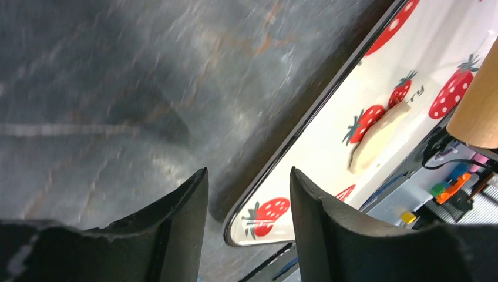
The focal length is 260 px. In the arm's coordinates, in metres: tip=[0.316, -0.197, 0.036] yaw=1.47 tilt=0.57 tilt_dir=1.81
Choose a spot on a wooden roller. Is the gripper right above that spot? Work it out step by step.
Wooden roller: pixel (473, 126)
Spot straight below the gripper: (226, 145)
Offset right in the image ≈ 0.186 m
Offset up in the image ≈ -0.010 m (as if seen from straight overhead; perspective puts the point's pixel above the landing spot)
Image right, in the arm's axes = (cos(yaw), sin(yaw)) = (cos(1.47), sin(1.47)) = (0.101, 0.995)
Image up, in the arm's axes = (-sin(yaw), cos(yaw)) = (-0.995, 0.101)
Move = offset right * image right + offset up * image up = 0.186 * (0.101, 0.995) + (-0.010) * (-0.995, 0.101) = (0.029, 0.184) m
Goal = tip + move = (0.316, -0.197) + (0.029, 0.184) = (0.345, -0.013) m
Distance to move = sqrt(0.029^2 + 0.184^2) = 0.186 m
Lined up (within 0.02 m)? 0.186 >= 0.02, so no
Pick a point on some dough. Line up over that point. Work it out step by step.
Dough: pixel (377, 137)
Spot straight below the gripper: (226, 145)
Offset right in the image ≈ 0.175 m
Offset up in the image ≈ -0.063 m (as if seen from straight overhead; perspective puts the point's pixel above the landing spot)
Image right, in the arm's axes = (cos(yaw), sin(yaw)) = (cos(1.47), sin(1.47)) = (0.101, 0.995)
Image up, in the arm's axes = (-sin(yaw), cos(yaw)) = (-0.995, 0.101)
Move = offset right * image right + offset up * image up = 0.175 * (0.101, 0.995) + (-0.063) * (-0.995, 0.101) = (0.080, 0.168) m
Goal = tip + move = (0.316, -0.197) + (0.080, 0.168) = (0.396, -0.029) m
Distance to move = sqrt(0.080^2 + 0.168^2) = 0.186 m
Lined up before the move (within 0.02 m)? 0.186 >= 0.02, so no
